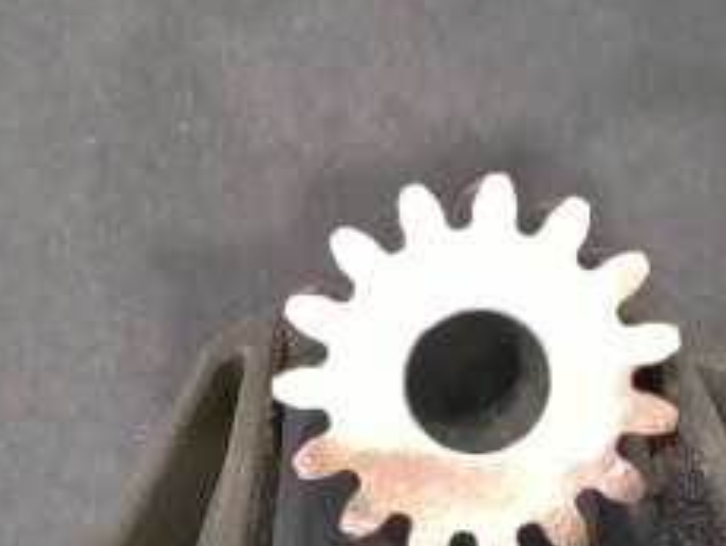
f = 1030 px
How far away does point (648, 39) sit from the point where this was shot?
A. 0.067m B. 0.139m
B

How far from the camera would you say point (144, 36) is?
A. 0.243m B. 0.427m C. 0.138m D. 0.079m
C

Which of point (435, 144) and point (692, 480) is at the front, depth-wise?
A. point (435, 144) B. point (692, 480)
B

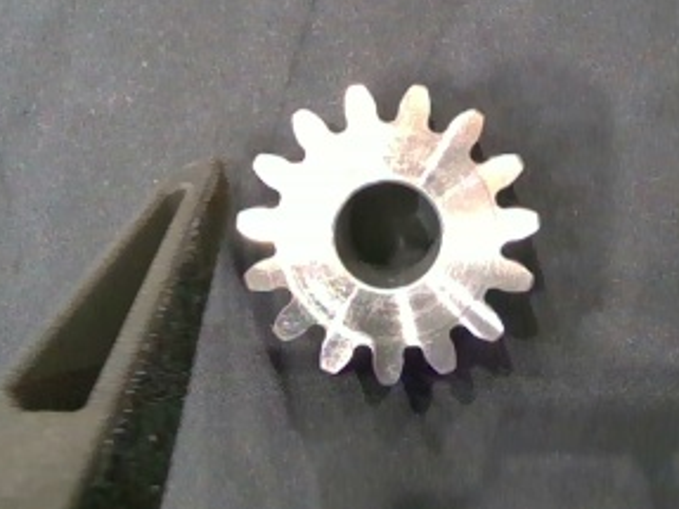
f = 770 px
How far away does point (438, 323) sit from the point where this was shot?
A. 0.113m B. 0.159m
A

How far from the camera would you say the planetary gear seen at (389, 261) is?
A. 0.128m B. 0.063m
A

